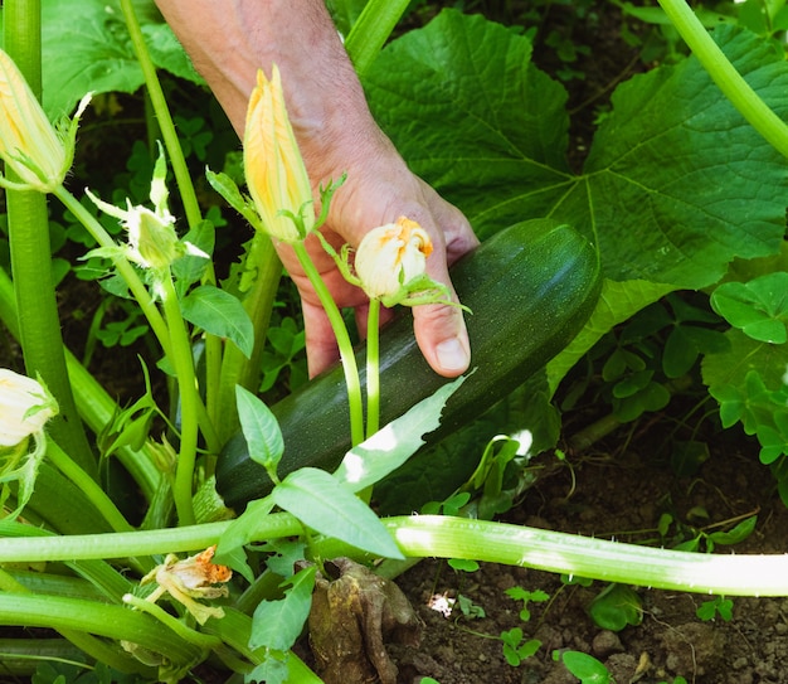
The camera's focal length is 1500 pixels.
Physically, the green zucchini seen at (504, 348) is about 26.9 centimetres in length.
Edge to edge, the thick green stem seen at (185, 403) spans 1.0 centimetres.
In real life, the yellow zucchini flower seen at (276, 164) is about 8.3 centimetres long.
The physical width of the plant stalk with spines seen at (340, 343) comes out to 0.7 centimetres.
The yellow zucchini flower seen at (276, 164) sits 70.8 centimetres from the camera.
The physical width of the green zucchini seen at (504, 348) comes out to 7.5 centimetres.
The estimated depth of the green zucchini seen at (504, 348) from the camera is 90.7 centimetres.
